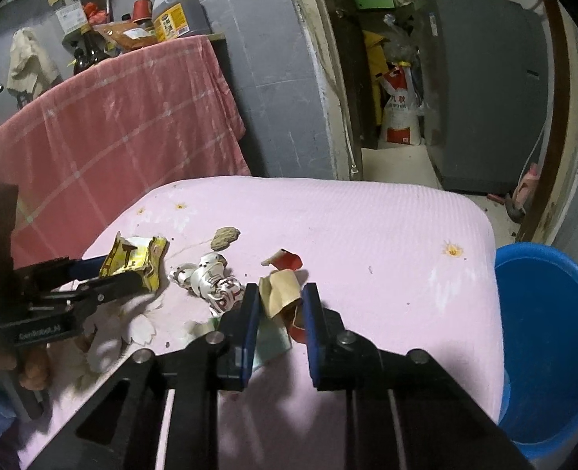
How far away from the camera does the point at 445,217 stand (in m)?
0.159

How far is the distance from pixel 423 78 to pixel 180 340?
4.567ft

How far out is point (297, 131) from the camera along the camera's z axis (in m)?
0.594

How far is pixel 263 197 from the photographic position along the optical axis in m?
0.245

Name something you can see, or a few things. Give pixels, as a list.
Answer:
- blue bucket (546, 336)

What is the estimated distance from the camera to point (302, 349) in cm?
11.9

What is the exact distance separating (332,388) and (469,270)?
11.8cm

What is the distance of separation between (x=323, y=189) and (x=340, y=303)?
5.10 inches

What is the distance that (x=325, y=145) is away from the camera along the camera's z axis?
59.9cm

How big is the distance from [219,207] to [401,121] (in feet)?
4.451

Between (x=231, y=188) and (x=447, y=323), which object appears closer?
(x=447, y=323)

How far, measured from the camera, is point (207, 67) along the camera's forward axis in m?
0.420

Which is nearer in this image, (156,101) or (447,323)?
(447,323)

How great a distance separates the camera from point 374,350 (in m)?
0.072

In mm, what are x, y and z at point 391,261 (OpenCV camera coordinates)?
(66, 17, 145)

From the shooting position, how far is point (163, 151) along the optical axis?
1.257 feet

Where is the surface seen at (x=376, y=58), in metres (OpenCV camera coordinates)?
(0.510, -0.995, 1.026)

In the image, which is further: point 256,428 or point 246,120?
point 246,120
